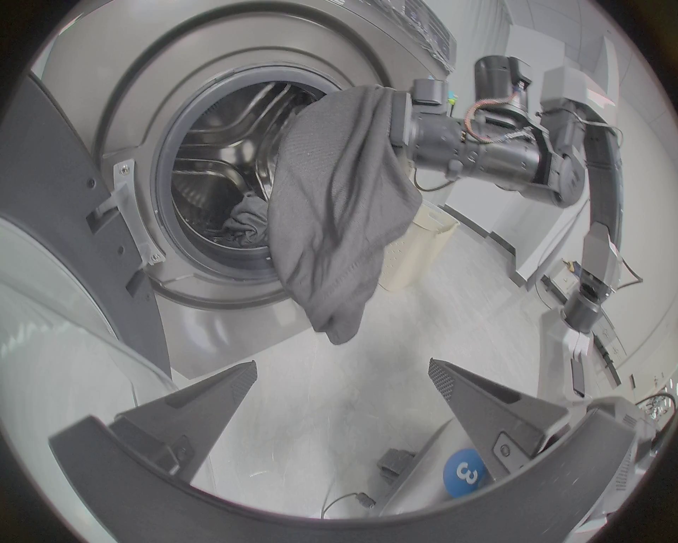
Query: What's the camera-distance offset of point (401, 330) beyond point (268, 267)?
Result: About 34.9 centimetres further away.
Query: how far away is point (334, 409) from the camera in this shot
Result: It's 43.5 centimetres away.
Query: How much more remote from the camera is point (382, 286) than point (256, 292)?
Result: Depth difference is 49.0 centimetres.
